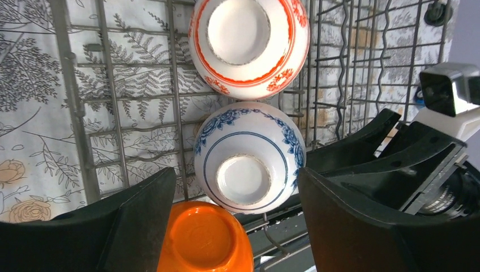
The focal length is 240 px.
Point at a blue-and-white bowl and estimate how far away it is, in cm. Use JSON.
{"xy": [251, 154], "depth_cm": 20.2}
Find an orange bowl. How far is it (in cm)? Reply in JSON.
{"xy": [207, 246], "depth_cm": 18.9}
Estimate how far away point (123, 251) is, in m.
0.081
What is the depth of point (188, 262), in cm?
17.3
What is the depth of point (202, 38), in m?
0.190
